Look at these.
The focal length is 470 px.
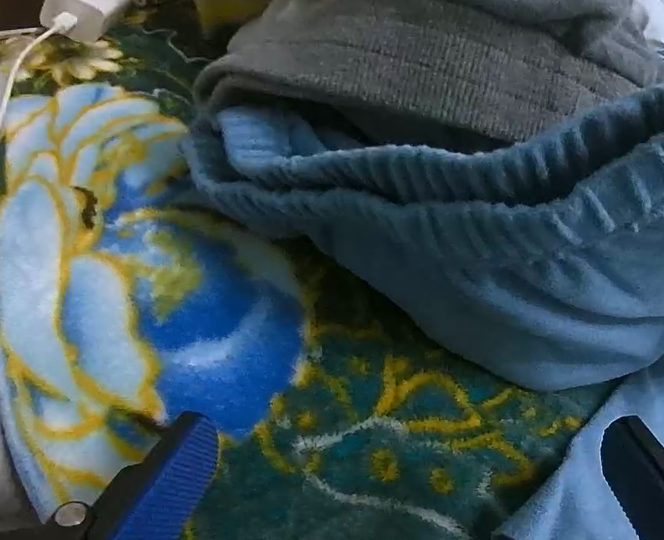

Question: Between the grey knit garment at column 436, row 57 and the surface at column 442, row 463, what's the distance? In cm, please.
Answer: 11.9 centimetres

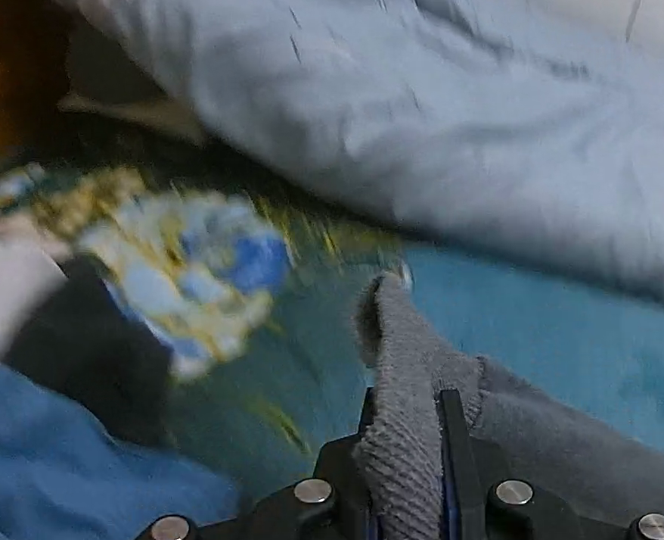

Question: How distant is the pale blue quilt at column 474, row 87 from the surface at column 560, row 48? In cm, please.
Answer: 31.6 centimetres

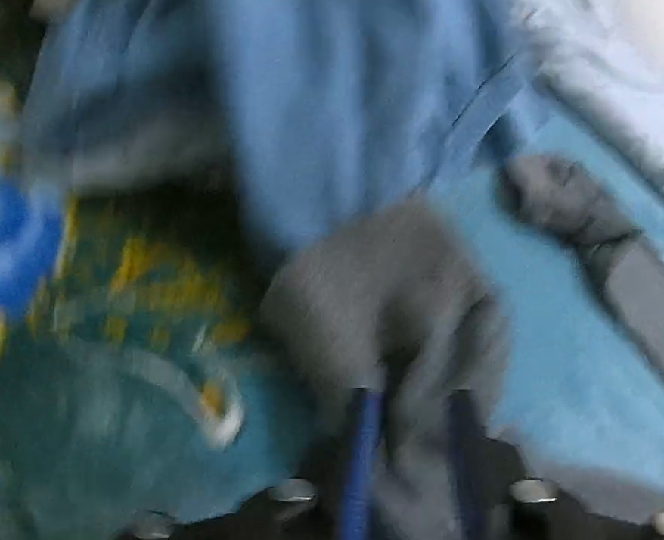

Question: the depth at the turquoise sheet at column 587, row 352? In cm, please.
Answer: 27.5 centimetres

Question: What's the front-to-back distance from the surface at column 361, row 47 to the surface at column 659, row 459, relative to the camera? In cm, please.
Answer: 8.1 centimetres

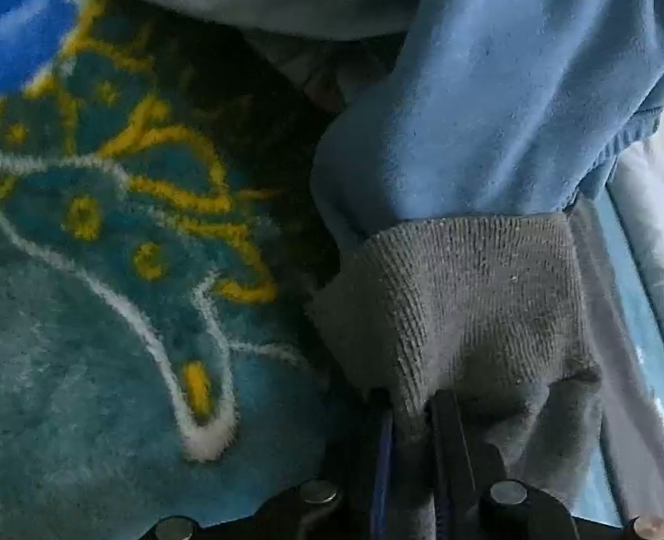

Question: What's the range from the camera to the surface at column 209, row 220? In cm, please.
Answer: 10.8 centimetres

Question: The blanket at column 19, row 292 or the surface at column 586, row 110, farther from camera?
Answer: the surface at column 586, row 110

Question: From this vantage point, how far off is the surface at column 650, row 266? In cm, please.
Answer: 51.1 centimetres

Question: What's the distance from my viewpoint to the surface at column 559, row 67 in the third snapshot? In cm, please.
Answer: 50.4 centimetres

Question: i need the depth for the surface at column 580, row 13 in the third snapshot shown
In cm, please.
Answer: 64.1 centimetres

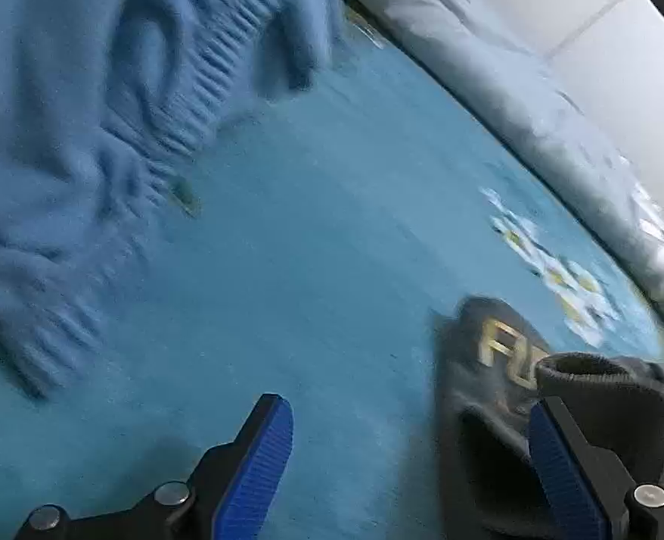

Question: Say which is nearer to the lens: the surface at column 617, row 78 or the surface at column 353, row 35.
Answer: the surface at column 353, row 35

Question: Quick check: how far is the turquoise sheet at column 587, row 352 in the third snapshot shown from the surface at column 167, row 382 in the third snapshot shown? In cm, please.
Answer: 26.0 centimetres

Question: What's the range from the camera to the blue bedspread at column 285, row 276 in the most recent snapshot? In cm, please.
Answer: 18.7 centimetres

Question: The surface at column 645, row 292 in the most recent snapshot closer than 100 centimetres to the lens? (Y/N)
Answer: Y

